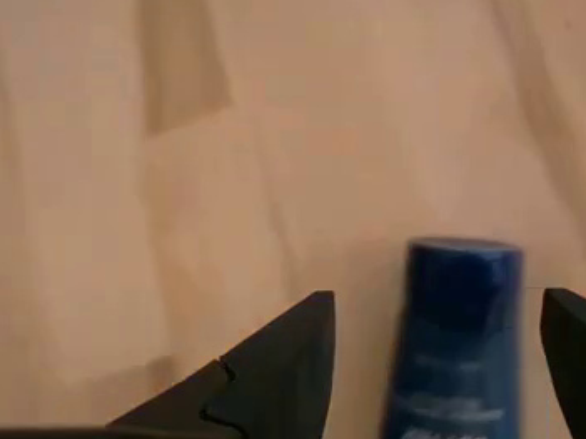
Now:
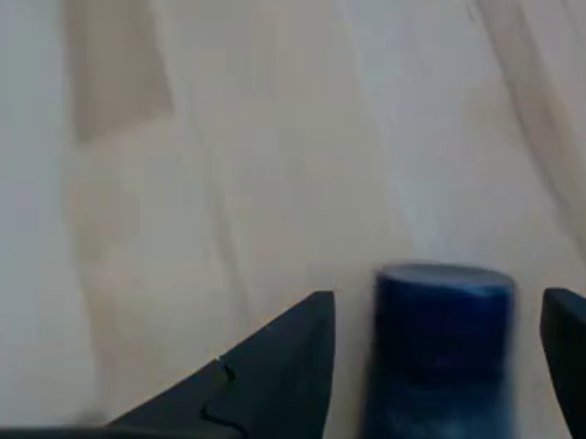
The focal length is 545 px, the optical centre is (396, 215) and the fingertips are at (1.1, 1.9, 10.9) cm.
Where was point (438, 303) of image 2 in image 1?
[459, 266]
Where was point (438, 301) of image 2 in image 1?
[458, 264]
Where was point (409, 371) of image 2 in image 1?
[435, 318]
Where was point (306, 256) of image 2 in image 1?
[346, 228]
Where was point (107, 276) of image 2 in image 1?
[176, 249]
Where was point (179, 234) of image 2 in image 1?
[238, 213]
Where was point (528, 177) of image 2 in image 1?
[534, 165]
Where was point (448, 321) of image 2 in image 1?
[467, 279]
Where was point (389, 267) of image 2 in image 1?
[417, 238]
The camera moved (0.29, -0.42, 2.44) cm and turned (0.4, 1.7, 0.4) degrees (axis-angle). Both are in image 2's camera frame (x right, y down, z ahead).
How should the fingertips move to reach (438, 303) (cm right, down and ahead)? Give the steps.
In image 1: (459, 266)
Lens distortion: small
With the camera's turn undone = (459, 266) rotated by (-0.4, -1.7, -0.4) degrees = (443, 269)
Shift in y = 269 - 303 = -34 px
Pixels from centre = 269 - 215 = 54 px
Depth = (focal length * move down - pixels from centre * move ahead) / shift = (545 * (-0.42) - 54 * 2.44) / (-34) = (-228.9 - 131.76) / (-34) = -360.66 / (-34) = 10.6 cm
Right of the camera = (x - centre x) * depth / focal length = (438 - 396) * 10.6 / 545 = 0.8 cm
Down from the camera = (y - centre y) * depth / focal length = (303 - 215) * 10.6 / 545 = 1.7 cm
From the fingertips = (right, down, depth) - fingertips = (0.8, 1.7, 10.6) - (1.1, 1.9, 10.9) = (-0.3, -0.2, -0.3) cm
Between the fingers? yes
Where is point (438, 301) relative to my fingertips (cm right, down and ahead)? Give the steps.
In image 1: (458, 264)
Lens distortion: small
With the camera's turn undone = (458, 264) rotated by (-0.4, -1.7, -0.4) degrees = (442, 267)
Shift in y = 267 - 301 = -34 px
Pixels from centre = 267 - 215 = 52 px
Depth = (focal length * move down - pixels from centre * move ahead) / shift = (545 * (-0.42) - 52 * 2.44) / (-34) = (-228.9 - 126.88) / (-34) = -355.78 / (-34) = 10.5 cm
Right of the camera = (x - centre x) * depth / focal length = (438 - 396) * 10.5 / 545 = 0.8 cm
Down from the camera = (y - centre y) * depth / focal length = (301 - 215) * 10.5 / 545 = 1.7 cm
From the fingertips = (right, down, depth) - fingertips = (0.8, 1.7, 10.5) - (1.1, 1.9, 10.9) = (-0.3, -0.2, -0.4) cm
Between the fingers? yes
